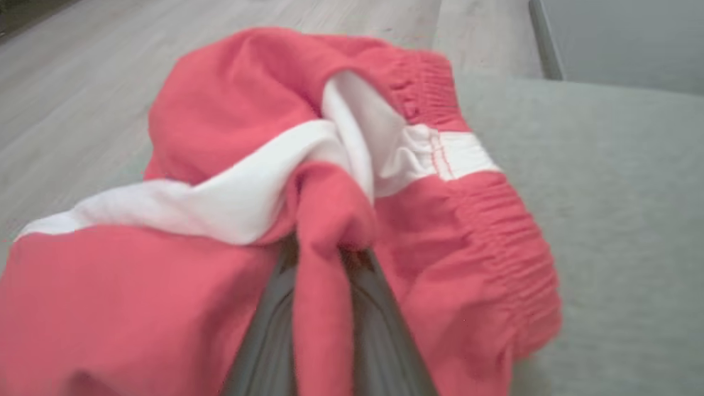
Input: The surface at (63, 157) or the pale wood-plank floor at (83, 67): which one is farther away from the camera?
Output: The pale wood-plank floor at (83, 67)
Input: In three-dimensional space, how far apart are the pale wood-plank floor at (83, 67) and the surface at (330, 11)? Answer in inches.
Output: ~32.4 in
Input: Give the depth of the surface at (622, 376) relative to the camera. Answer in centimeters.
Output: ~10.4 cm
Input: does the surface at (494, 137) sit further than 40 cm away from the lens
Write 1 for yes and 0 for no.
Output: 0
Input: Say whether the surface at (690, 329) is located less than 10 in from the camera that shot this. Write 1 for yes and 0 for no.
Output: 1
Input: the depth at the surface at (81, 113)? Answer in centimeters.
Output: ~83.4 cm
